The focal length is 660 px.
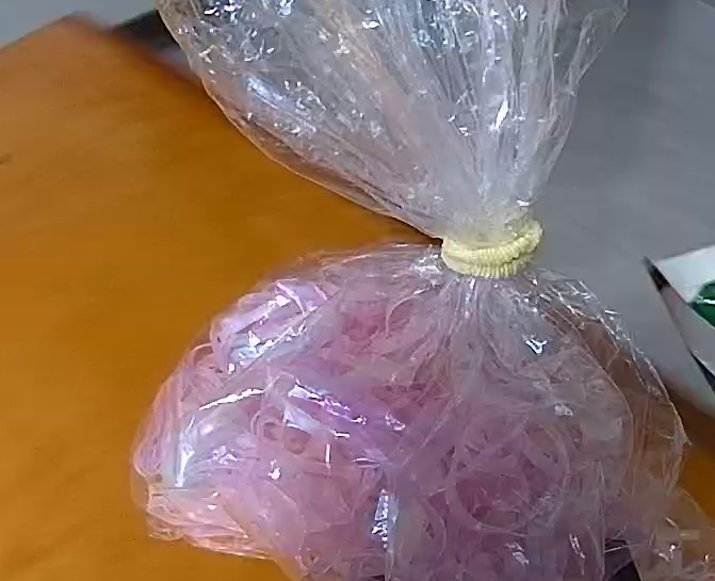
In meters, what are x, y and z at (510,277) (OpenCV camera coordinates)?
(0.025, -0.002, 0.108)

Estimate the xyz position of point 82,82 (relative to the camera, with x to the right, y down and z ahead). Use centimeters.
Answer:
(-20.3, -15.5, 43.5)

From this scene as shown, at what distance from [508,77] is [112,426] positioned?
0.192 m

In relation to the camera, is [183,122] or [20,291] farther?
[183,122]

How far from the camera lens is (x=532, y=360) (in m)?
0.103

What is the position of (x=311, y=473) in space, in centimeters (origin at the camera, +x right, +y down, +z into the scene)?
(-0.8, 2.8, 10.1)

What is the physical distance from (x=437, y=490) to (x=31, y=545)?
17.4 centimetres

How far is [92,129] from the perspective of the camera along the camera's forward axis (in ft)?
1.256

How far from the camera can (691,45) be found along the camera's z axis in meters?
1.462

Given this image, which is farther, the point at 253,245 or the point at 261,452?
the point at 253,245

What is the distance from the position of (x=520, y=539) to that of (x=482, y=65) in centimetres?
7.2

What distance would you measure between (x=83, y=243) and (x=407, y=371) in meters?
0.249

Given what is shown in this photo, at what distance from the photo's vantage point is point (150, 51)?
456 mm

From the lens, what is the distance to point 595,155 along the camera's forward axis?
108.9 centimetres

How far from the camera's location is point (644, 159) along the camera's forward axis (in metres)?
1.079

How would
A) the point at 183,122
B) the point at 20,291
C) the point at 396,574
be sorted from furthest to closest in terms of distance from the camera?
the point at 183,122, the point at 20,291, the point at 396,574

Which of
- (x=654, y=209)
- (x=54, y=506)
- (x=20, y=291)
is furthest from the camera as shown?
(x=654, y=209)

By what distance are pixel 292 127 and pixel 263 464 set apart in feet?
0.176

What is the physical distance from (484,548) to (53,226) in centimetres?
29.7

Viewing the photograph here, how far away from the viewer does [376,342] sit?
10.7 cm

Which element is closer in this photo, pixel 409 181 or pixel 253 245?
pixel 409 181

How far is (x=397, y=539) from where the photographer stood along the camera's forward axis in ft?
0.304

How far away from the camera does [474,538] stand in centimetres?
9.1
